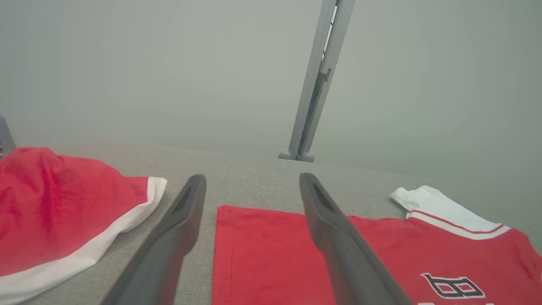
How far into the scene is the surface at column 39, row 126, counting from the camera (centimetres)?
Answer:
69.2cm.
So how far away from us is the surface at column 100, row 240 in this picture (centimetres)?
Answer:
21.1cm.
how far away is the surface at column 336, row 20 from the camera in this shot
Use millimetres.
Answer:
588mm.
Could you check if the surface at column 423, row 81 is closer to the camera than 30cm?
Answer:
Nope.
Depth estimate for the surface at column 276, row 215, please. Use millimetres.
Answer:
286mm.
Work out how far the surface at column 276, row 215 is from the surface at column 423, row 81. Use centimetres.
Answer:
60.7cm.
